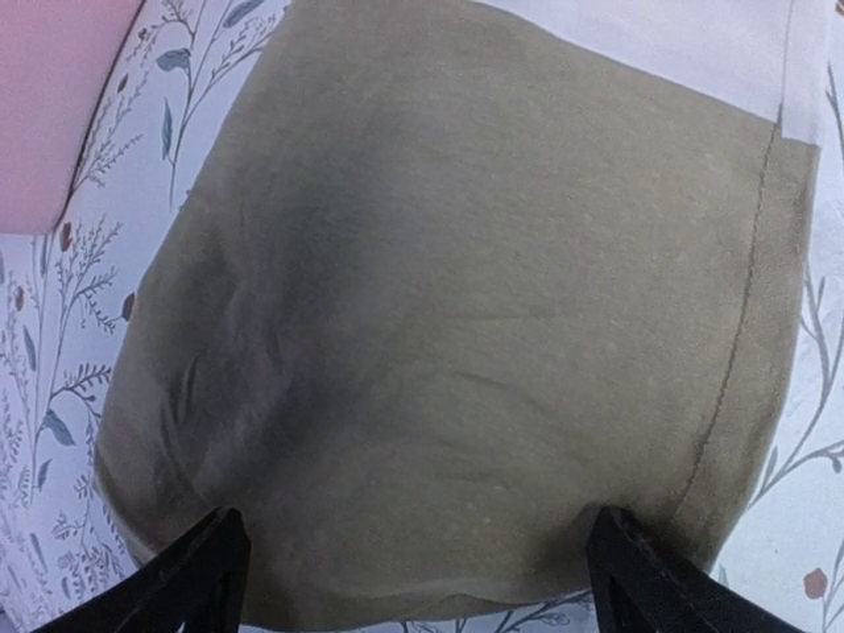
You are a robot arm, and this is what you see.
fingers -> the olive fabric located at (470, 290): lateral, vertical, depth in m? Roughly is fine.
right 0.01m; up 0.05m; forward 0.03m
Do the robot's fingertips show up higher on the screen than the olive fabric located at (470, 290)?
no
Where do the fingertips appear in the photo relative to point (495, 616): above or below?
above
